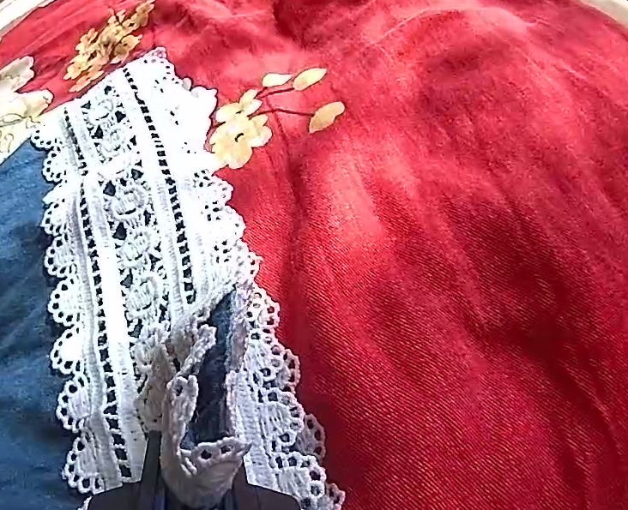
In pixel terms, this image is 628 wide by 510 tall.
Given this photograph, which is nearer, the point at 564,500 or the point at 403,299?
the point at 564,500

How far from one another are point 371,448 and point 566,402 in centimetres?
4.9

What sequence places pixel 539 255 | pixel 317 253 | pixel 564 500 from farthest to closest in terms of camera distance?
pixel 317 253, pixel 539 255, pixel 564 500

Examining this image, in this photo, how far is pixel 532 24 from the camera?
19.2 centimetres

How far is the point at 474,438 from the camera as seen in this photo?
0.112 meters

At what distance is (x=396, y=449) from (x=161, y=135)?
0.466ft

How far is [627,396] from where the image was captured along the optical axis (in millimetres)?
107

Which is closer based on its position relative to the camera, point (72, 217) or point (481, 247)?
point (481, 247)

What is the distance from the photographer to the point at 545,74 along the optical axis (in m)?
0.167

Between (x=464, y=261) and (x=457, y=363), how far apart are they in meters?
0.029

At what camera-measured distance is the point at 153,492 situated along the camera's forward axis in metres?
0.088

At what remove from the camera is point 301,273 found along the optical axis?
15.1 centimetres

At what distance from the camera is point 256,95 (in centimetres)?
22.0

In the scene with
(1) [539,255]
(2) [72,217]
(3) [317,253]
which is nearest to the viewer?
(1) [539,255]

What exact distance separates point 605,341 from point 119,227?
0.499 feet

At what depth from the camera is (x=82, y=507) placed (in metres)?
0.118

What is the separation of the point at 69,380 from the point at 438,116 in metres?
0.147

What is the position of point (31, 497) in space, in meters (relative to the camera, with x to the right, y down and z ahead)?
(-0.078, 0.068, 0.121)

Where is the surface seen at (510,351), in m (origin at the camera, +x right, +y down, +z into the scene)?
(0.049, 0.022, 0.122)

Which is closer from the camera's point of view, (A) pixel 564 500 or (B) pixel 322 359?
(A) pixel 564 500

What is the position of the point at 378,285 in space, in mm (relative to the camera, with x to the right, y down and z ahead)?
(17, 8, 141)

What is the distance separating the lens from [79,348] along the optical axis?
0.481ft

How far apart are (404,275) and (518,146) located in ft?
0.188
